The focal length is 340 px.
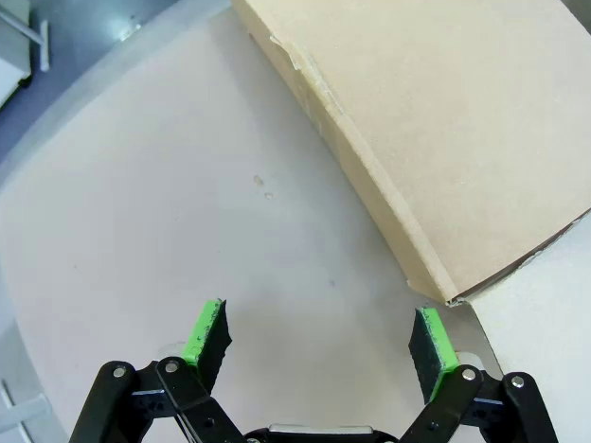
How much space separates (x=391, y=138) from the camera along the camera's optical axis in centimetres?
13.6

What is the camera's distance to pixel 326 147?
25.0 centimetres

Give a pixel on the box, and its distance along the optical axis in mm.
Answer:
[446, 128], 132 mm

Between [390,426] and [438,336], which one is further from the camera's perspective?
[390,426]

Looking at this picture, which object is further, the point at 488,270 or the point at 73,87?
the point at 73,87

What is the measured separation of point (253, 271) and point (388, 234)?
102mm

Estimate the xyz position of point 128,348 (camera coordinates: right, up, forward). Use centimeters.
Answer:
(-14.4, -10.9, 25.9)

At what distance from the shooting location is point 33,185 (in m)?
0.299

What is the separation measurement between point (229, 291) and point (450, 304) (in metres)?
0.166

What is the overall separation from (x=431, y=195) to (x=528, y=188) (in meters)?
0.046

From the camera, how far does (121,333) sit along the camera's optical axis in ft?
0.858

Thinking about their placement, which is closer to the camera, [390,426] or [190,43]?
[390,426]

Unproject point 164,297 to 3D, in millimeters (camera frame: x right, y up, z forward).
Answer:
(-105, -61, 258)

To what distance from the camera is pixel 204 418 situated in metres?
0.074

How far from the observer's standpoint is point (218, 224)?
0.844 ft

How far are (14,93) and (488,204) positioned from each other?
7.635 feet

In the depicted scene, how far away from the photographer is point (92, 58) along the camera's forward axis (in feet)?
4.384

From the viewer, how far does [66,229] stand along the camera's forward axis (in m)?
0.283
